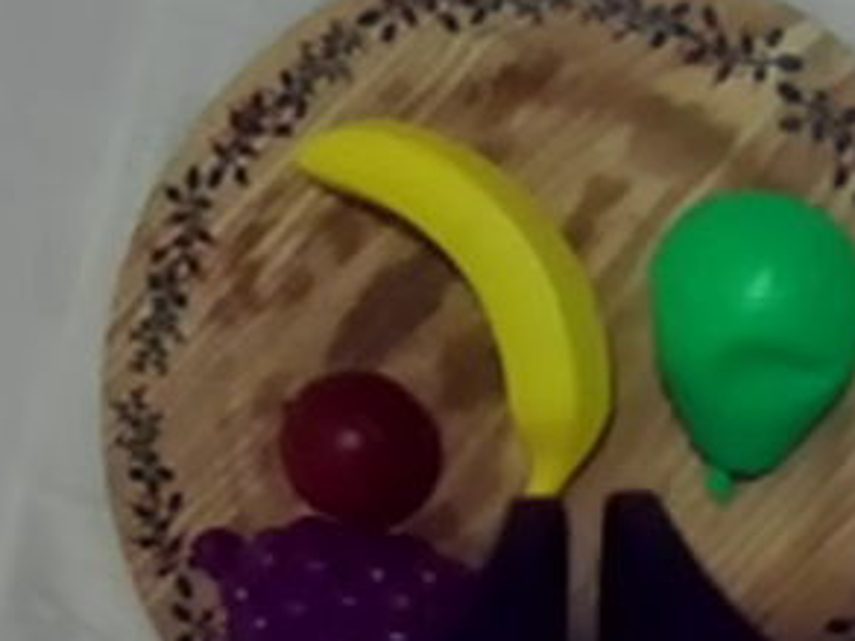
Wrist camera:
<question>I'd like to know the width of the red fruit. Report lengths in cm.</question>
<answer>about 5.5cm</answer>
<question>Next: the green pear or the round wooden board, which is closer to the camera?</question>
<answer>the green pear</answer>
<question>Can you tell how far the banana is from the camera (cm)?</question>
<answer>about 35.8cm</answer>
